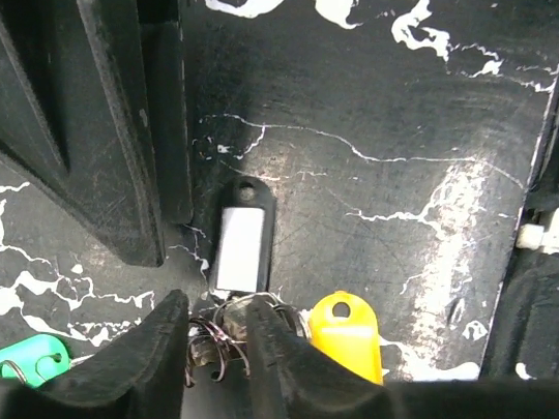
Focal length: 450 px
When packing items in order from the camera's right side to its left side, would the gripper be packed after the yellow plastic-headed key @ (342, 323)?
Yes.

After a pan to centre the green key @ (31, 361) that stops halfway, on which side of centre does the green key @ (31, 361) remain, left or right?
Left.

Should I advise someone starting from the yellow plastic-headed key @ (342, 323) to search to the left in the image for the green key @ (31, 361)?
Yes.

